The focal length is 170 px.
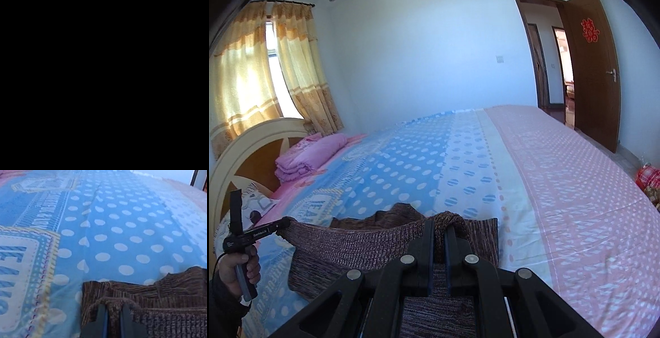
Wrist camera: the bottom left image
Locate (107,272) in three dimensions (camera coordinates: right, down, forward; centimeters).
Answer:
(0.8, 3.5, 32.3)

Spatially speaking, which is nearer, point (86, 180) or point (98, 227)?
point (98, 227)

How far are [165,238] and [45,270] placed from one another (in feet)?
1.027

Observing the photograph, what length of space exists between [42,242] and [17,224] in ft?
0.399

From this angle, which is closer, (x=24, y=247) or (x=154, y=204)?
(x=24, y=247)

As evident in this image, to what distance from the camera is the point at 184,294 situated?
0.922ft

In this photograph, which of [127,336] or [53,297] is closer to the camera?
[127,336]

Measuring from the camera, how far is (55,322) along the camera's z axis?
0.226 m

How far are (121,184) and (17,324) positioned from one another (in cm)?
77.9

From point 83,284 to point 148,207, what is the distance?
0.433m

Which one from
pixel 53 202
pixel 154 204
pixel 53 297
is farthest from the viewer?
pixel 154 204

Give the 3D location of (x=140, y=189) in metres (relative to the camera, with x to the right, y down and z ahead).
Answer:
(0.176, -0.321, 0.787)

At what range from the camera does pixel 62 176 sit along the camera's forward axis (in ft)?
2.792

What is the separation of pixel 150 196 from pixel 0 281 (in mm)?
668

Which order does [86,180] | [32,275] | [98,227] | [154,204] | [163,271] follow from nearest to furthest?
[32,275], [163,271], [98,227], [154,204], [86,180]

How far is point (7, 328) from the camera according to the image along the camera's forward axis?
204 mm

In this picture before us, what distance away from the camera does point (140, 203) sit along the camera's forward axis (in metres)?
0.618

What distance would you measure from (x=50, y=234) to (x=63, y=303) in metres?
0.192

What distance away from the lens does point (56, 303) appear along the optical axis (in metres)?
0.253

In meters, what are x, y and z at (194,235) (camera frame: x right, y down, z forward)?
(0.282, -0.063, 0.479)

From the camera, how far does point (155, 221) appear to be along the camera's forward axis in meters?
0.515

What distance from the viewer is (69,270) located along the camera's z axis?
12.27 inches

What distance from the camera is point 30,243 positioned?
0.355 meters
